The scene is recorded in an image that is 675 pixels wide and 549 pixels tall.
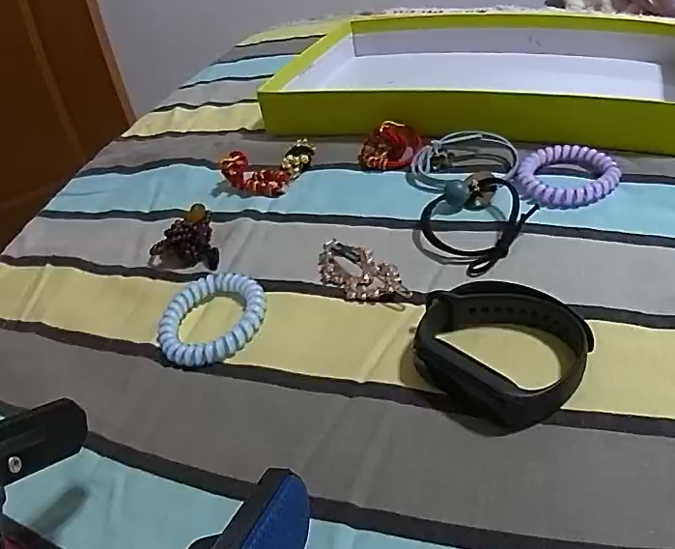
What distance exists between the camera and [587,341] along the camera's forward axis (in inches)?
7.81

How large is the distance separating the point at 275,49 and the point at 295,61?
0.16 m

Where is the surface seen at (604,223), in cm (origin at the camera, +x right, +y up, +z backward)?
(12.3, 2.5, -25.6)

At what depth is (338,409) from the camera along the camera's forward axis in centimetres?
21.3

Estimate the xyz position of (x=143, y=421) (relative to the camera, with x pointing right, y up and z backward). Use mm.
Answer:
(-83, -58, -233)

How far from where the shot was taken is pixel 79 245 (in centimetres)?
36.1

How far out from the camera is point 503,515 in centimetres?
16.4

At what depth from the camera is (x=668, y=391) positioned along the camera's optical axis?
0.590ft

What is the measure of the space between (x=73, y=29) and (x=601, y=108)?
106.1 centimetres

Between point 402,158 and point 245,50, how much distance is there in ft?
1.09

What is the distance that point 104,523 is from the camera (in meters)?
0.20

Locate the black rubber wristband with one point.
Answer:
(504, 363)

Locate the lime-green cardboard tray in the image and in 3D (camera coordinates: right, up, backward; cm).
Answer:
(471,122), at (7.4, 8.9, -33.0)

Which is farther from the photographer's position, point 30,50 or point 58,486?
point 30,50

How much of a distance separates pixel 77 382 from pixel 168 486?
0.294ft

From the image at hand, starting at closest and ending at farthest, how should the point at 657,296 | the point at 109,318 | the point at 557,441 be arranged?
the point at 557,441 → the point at 657,296 → the point at 109,318

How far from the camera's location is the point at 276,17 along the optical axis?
1.37 m

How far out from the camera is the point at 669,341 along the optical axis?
196 mm

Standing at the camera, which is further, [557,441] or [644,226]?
[644,226]
